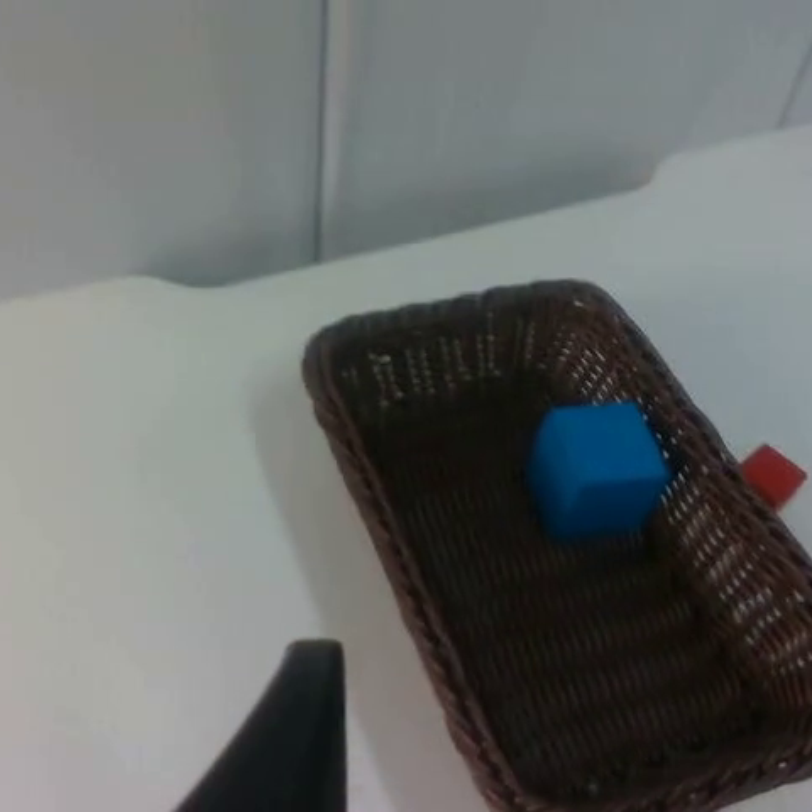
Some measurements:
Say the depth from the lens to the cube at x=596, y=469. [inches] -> That's 20.3 inches.
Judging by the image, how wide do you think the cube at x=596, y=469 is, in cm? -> Maybe 7.7 centimetres.
